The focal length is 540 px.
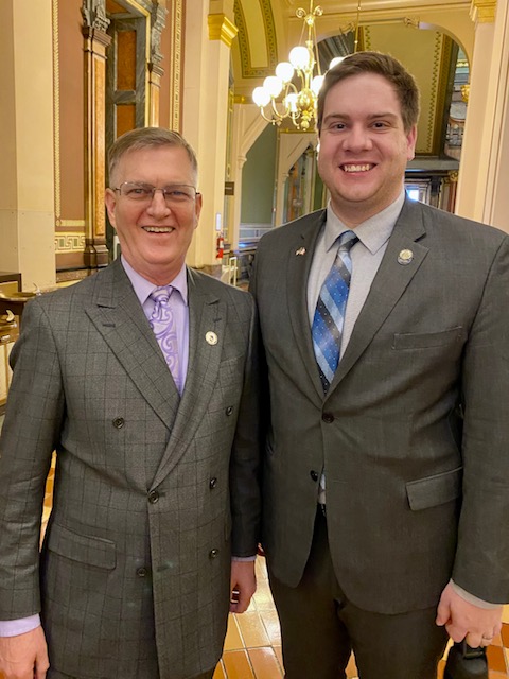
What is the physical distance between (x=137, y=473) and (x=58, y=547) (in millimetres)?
258

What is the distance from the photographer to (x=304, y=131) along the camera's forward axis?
1289 cm

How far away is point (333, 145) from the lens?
1.32 meters

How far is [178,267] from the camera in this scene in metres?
1.30

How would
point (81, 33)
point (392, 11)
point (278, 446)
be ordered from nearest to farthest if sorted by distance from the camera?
1. point (278, 446)
2. point (81, 33)
3. point (392, 11)

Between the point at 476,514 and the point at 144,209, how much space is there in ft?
3.38

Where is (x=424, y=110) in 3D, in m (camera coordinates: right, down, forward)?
(4.55, -6.10, 14.54)

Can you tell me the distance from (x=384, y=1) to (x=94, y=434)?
1024 centimetres

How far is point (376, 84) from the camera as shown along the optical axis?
1277mm

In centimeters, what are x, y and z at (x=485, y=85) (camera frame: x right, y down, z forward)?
(245, -270, 578)

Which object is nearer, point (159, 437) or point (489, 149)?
point (159, 437)

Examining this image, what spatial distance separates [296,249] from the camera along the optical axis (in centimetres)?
146

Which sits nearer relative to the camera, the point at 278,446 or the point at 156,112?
the point at 278,446

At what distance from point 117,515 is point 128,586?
0.55 feet

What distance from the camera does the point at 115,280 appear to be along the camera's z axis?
1264mm

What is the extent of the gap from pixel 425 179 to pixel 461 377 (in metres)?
18.1

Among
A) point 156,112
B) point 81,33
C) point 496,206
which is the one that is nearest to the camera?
point 496,206

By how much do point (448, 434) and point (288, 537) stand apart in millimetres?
479

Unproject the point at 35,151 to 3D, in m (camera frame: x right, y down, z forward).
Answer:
(-1.62, -1.39, 4.02)

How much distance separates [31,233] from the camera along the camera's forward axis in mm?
4062

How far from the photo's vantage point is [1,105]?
378 cm

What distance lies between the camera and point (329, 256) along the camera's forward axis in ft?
4.61

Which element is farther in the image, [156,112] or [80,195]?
[156,112]
